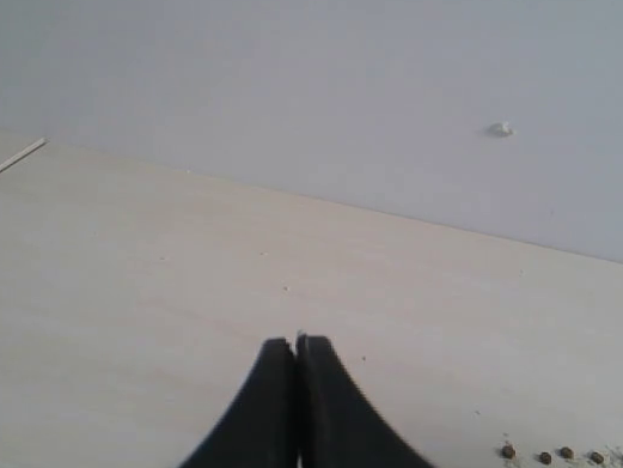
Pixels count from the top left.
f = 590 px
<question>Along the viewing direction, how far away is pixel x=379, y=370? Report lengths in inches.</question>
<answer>Around 17.7 in</answer>
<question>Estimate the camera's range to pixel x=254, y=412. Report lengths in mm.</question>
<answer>Around 87 mm</answer>
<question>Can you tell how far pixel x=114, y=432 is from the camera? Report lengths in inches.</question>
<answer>Around 13.9 in</answer>
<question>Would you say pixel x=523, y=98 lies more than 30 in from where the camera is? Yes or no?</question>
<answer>No</answer>
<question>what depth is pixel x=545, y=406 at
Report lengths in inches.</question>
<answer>Around 17.7 in</answer>
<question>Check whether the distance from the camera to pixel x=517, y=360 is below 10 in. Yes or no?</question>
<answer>No</answer>
